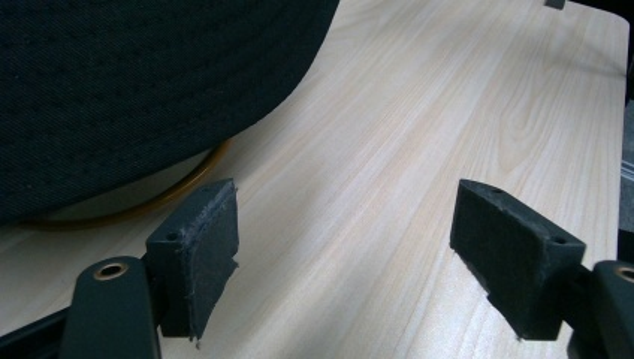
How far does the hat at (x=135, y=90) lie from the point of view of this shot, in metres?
About 0.102 metres from the camera.

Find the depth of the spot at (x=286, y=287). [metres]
I'd say 0.157 metres.

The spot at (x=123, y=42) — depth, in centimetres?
It's about 9.6 centimetres away.

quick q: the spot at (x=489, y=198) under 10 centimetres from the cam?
yes

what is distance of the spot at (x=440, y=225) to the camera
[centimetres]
18.5 centimetres, roughly.

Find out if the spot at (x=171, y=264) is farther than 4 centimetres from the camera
yes

